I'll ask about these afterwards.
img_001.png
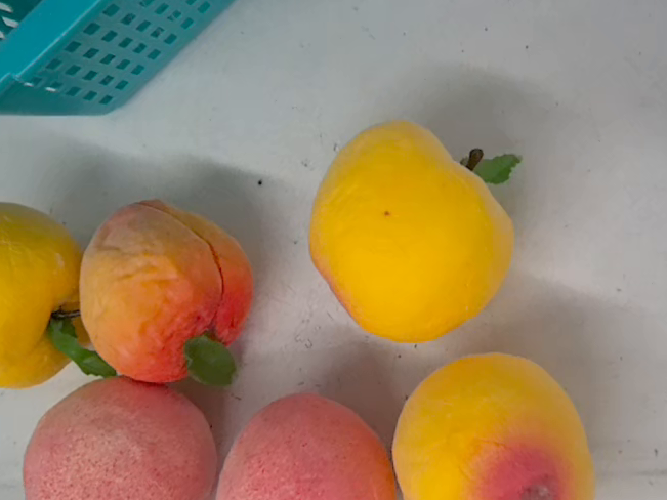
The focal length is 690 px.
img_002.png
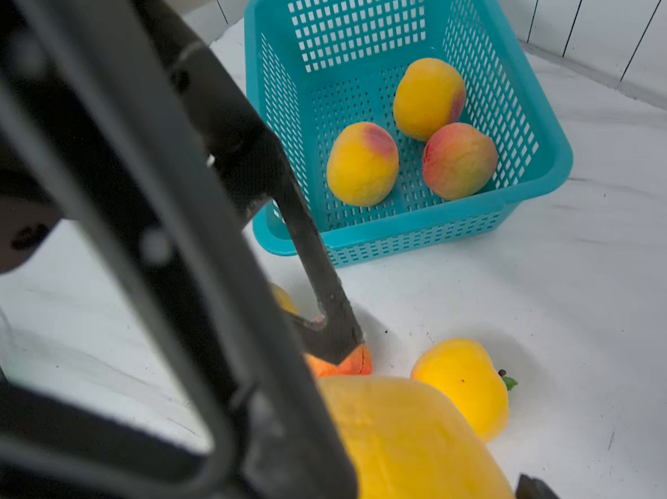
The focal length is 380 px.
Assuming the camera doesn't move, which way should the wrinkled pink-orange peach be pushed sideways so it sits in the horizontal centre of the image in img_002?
left
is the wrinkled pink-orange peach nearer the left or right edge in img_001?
left
